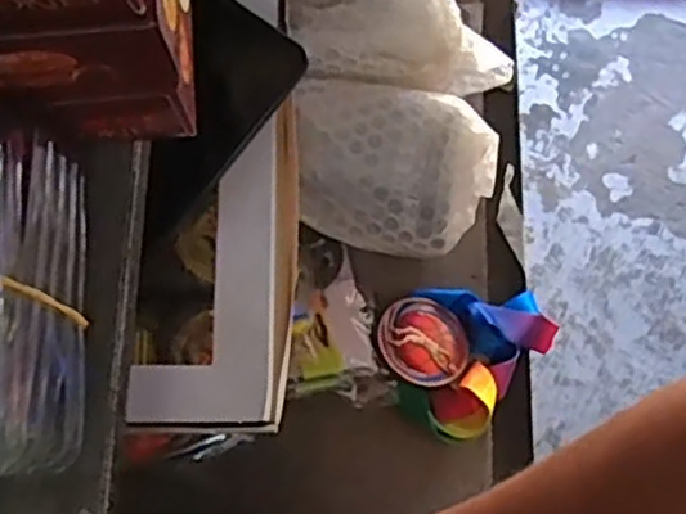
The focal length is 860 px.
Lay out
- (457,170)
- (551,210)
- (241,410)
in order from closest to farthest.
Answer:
1. (241,410)
2. (457,170)
3. (551,210)

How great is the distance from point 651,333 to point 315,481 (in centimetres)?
97.7

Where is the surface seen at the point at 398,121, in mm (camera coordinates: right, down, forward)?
(33, -80, 505)

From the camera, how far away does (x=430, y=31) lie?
517mm

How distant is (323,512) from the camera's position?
1.839ft

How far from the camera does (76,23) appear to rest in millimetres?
231

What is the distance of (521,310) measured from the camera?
597 millimetres

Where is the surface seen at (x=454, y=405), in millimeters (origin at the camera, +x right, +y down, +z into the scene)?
(73, 97, 556)

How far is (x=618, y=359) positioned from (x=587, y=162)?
1.129 feet

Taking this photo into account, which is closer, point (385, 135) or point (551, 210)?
point (385, 135)

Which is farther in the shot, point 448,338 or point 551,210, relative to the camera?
point 551,210

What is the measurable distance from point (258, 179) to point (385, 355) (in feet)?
0.586

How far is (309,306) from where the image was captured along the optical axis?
0.554 meters

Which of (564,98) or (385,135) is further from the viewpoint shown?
(564,98)

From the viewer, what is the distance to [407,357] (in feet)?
1.829

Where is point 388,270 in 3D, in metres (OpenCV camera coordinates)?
(0.031, 0.009, 0.592)

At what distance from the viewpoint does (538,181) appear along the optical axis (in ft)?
4.767

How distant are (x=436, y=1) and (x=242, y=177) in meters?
0.176

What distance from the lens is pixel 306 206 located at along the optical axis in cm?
51.8

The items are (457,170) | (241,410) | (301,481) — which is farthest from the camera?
(301,481)

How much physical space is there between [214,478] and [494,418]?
19.0cm

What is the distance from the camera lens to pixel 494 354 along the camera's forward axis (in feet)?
1.910

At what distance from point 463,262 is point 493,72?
133mm
